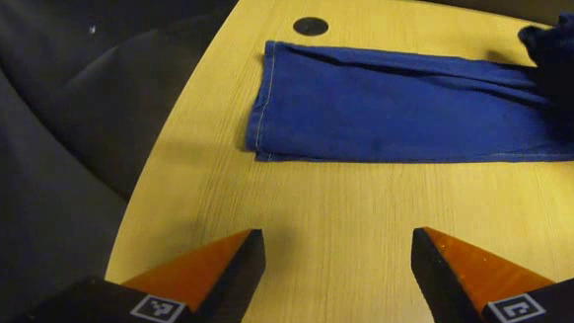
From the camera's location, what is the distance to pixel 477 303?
3.11 inches

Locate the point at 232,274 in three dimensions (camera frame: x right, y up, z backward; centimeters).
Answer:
(-2.3, -5.1, -11.8)

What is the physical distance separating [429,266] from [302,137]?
212 millimetres

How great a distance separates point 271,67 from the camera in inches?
15.09

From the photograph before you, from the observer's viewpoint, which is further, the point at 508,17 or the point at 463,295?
the point at 508,17

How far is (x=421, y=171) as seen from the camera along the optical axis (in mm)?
294

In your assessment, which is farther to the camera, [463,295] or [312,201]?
[312,201]

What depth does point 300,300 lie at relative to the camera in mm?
239

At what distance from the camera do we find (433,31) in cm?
42.2

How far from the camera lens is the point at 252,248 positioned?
0.478 feet

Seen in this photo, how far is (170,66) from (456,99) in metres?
0.50

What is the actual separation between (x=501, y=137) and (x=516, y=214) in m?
0.11

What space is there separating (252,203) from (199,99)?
162 mm

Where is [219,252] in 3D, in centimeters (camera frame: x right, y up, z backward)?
(-3.1, -4.7, -13.4)

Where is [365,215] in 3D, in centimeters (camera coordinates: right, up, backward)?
(6.8, -5.7, -27.4)

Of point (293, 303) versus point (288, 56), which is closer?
point (293, 303)

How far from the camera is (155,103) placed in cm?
57.1

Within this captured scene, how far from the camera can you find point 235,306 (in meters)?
0.11

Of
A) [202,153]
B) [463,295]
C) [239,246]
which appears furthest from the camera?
[202,153]

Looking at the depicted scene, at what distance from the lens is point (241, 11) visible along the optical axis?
1.542 feet

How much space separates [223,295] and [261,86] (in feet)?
0.99

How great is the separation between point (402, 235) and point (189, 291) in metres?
0.21

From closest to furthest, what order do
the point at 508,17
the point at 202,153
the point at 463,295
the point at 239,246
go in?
the point at 463,295 < the point at 239,246 < the point at 202,153 < the point at 508,17
